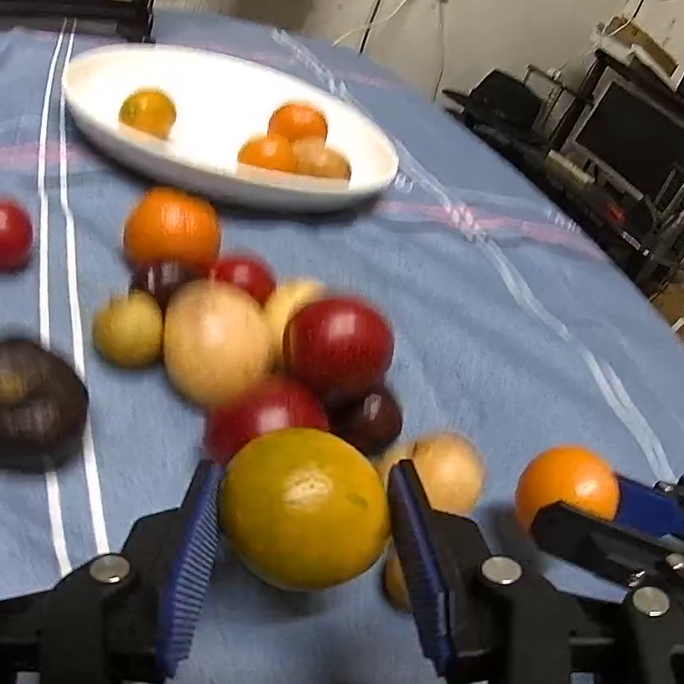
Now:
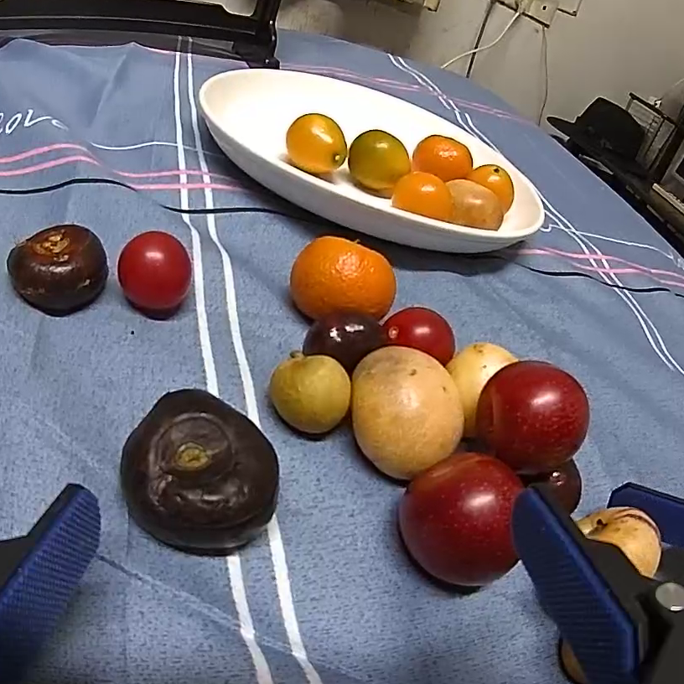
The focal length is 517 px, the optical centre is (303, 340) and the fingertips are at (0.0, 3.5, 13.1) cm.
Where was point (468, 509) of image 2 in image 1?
[253, 423]
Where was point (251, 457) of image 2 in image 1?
[58, 383]
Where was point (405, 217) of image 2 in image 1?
[244, 177]
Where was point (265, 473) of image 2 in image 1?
[70, 398]
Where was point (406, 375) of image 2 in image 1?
[208, 308]
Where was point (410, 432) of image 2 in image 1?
[210, 360]
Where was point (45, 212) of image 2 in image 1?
out of view
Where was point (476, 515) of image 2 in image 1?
[261, 430]
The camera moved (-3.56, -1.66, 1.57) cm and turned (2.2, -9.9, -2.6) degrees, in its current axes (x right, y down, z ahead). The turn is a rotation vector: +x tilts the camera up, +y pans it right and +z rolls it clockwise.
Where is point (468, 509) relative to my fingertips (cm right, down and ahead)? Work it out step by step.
Same point in image 1: (253, 423)
Lens distortion: too large to triangulate
Estimated depth ≈ 13.1 cm
Right of the camera ≈ 4.5 cm
Down from the camera ≈ 4.6 cm
Offset = (right, down, depth) − fingertips = (4.5, 4.6, 13.1) − (0.0, 3.5, 13.1) = (4.5, 1.1, 0.0) cm
Between the fingers? maybe
